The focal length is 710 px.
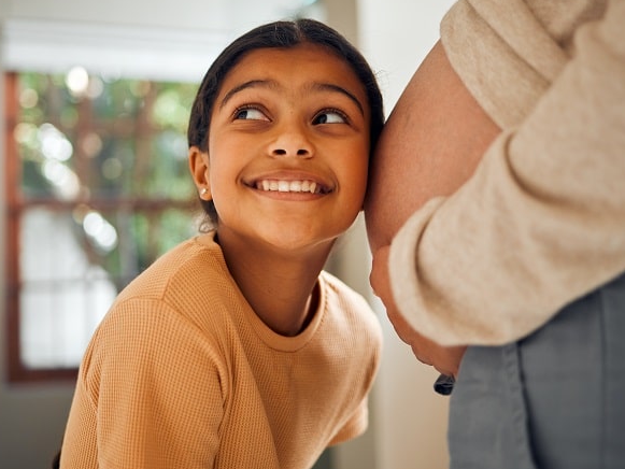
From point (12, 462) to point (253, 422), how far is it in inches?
135

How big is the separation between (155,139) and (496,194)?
13.0 ft

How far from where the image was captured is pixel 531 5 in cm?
76

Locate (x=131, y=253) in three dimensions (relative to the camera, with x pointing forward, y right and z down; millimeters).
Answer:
(4280, -1086, 113)

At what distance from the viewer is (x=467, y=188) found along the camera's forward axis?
668mm

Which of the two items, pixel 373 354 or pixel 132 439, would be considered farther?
pixel 373 354

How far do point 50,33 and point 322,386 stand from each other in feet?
11.6

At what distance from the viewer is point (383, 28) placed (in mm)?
2384

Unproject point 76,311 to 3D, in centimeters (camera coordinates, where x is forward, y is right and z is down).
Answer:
(423, -140, 46)

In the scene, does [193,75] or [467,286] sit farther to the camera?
[193,75]

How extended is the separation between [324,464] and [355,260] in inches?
59.3

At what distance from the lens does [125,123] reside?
435 cm

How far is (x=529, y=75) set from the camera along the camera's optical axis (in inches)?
28.2

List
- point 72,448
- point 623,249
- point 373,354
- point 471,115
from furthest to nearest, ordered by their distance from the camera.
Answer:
point 373,354 → point 72,448 → point 471,115 → point 623,249

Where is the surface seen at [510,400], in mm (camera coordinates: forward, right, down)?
(680, 189, 159)

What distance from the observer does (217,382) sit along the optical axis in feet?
2.97

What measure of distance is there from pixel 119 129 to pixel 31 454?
1.93 meters

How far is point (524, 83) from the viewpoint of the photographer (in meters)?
0.72

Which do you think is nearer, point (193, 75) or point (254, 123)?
point (254, 123)

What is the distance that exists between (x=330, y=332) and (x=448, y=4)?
1.21 metres

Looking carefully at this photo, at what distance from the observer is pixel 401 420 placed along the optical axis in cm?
224

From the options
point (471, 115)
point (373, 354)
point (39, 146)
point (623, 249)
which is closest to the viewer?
point (623, 249)

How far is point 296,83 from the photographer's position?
1.03 meters
